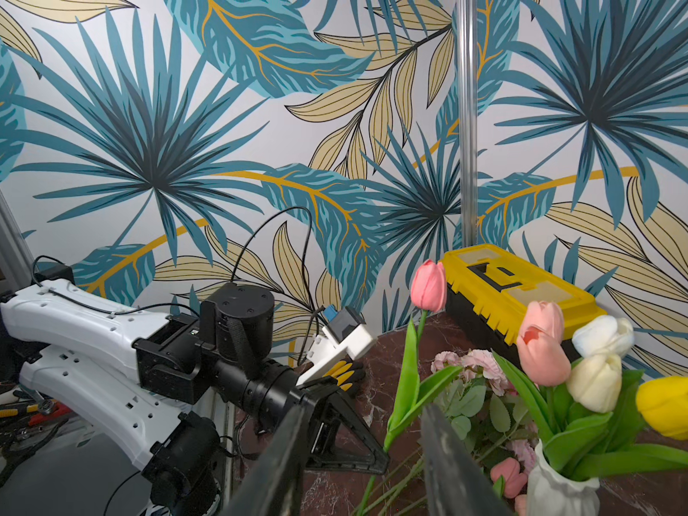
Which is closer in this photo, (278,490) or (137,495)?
(278,490)

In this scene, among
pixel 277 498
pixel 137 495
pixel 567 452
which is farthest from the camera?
pixel 137 495

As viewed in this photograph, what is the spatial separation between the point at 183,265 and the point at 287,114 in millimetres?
390

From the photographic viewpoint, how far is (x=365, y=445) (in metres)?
0.284

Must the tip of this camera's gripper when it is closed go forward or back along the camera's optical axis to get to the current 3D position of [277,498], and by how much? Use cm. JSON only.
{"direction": "back", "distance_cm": 2.9}

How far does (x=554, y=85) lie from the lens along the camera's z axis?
0.552m

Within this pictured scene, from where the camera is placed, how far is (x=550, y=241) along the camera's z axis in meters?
0.633

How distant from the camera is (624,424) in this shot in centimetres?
22.0

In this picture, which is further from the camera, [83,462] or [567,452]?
[83,462]

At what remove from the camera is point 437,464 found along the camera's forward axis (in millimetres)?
75

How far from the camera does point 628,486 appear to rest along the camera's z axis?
39.2cm

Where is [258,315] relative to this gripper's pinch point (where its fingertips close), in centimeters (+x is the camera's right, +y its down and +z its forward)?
(-9.0, 0.3, 19.6)

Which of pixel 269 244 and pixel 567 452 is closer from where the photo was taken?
pixel 567 452

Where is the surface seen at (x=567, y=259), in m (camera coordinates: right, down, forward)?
(0.491, 0.003, 0.604)

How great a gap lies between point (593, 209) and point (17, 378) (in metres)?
0.930

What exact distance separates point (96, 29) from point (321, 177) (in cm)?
45.3

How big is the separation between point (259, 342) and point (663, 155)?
0.642 m

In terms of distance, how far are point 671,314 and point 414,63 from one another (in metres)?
0.698

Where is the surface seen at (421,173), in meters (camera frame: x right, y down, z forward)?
(0.215, -0.217, 0.784)

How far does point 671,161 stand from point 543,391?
0.439 meters

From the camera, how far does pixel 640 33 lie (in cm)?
41.5

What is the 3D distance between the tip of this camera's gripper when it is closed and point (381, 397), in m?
0.570

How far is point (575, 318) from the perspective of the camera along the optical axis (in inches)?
18.93

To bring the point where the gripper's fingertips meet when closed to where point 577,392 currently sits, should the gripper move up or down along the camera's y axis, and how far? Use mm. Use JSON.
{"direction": "down", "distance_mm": 48}

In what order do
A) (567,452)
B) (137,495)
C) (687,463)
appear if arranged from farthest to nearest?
(137,495) → (567,452) → (687,463)

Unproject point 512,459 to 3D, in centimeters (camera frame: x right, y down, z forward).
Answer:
(24.2, 26.8, 40.3)

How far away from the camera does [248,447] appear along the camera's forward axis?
566 mm
